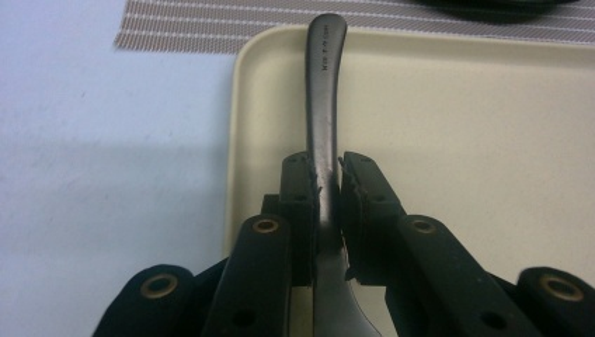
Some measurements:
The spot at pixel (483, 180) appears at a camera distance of 0.14 meters.
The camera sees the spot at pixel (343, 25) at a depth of 0.13 meters.
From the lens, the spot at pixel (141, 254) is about 0.11 meters away.
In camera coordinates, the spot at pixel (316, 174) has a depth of 0.10 meters.
